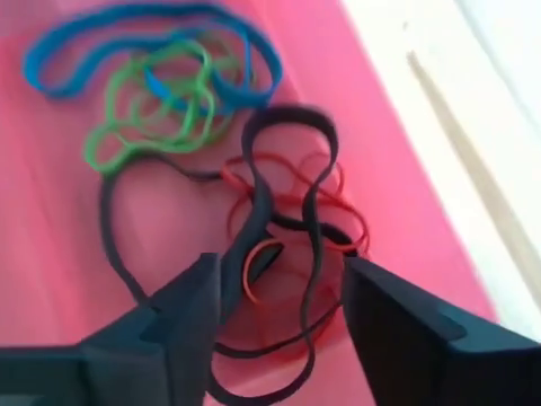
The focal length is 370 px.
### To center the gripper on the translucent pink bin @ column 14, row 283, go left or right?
Left

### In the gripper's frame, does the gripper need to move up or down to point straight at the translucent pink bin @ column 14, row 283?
Down

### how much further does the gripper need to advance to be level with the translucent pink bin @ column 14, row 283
64 millimetres

